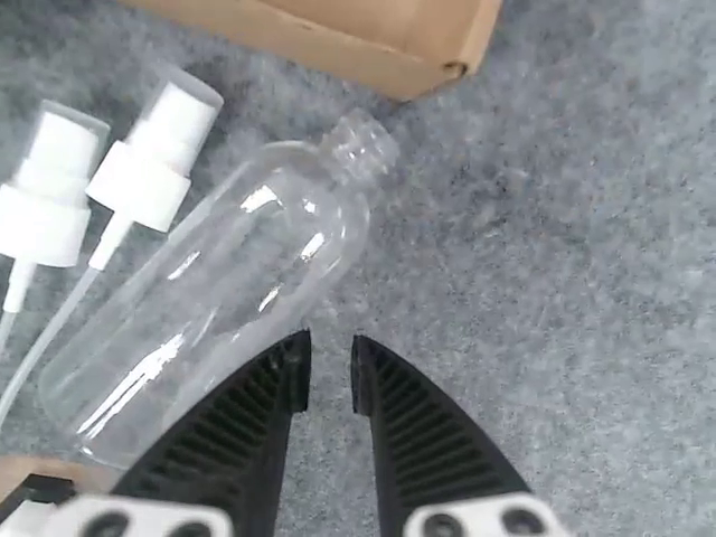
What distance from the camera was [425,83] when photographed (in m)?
0.130

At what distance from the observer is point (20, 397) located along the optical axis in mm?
163

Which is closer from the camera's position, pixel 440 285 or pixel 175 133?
pixel 175 133

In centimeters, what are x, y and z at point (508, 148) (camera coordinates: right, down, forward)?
(4.7, -4.1, 17.0)

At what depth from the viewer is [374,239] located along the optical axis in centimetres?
17.0

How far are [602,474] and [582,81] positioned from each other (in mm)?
152

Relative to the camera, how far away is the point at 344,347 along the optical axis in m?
0.176

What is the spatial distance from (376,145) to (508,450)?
0.126 meters

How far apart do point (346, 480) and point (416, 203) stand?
0.344 feet

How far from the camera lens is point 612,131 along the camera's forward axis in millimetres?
175

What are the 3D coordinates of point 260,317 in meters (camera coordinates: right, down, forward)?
(-0.036, 0.016, 0.168)

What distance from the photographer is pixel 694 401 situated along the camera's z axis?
8.06 inches

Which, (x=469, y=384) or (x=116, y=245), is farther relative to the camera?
(x=469, y=384)

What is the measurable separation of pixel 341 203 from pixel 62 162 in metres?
0.080

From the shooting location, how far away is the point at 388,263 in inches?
6.78

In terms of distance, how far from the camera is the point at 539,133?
171 millimetres

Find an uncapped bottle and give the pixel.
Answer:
(225, 324)
